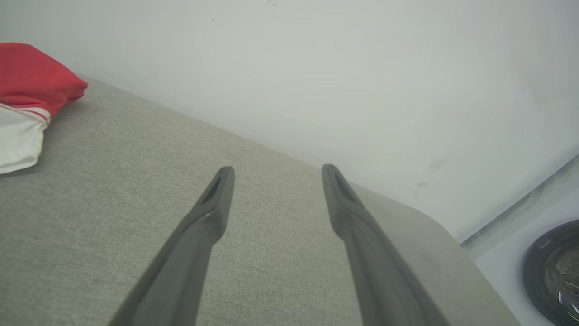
Seen from the camera, the spot at pixel (391,227) lies at a depth of forty-five centimetres.
Of the spot at pixel (222,264) and the spot at pixel (253,170), the one in front from the camera's view is the spot at pixel (222,264).
Measured from the camera, the farther of the cushion near (113,180) and the spot at pixel (348,40) is the spot at pixel (348,40).
The direct distance between the spot at pixel (222,264) and the cushion near (113,180) works out to fifteen centimetres.
The estimated distance from the spot at pixel (253,170) to the spot at pixel (144,255) is twenty centimetres.
Along the camera's viewing axis, the spot at pixel (144,255) is nineteen centimetres out.
The spot at pixel (296,80) has a depth from the camera of fifty-nine centimetres.
From the spot at pixel (348,40) to the spot at pixel (322,299) it is fifty-five centimetres.
